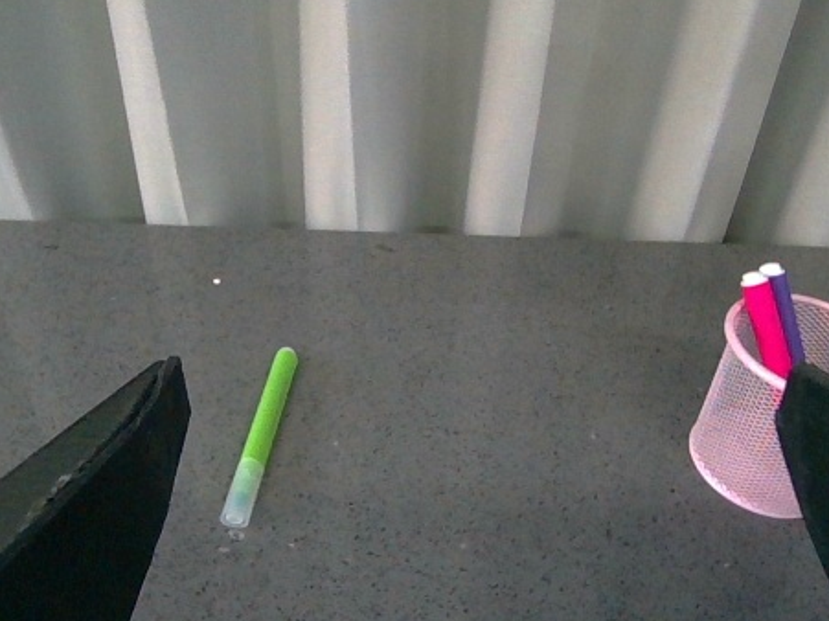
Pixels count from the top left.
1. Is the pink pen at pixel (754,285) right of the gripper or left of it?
Right
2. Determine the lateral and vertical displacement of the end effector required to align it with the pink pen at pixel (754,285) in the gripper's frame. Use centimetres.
17.2 centimeters to the right, then 14.5 centimeters down
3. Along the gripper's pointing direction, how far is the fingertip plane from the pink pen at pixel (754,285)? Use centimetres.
24.1 centimeters
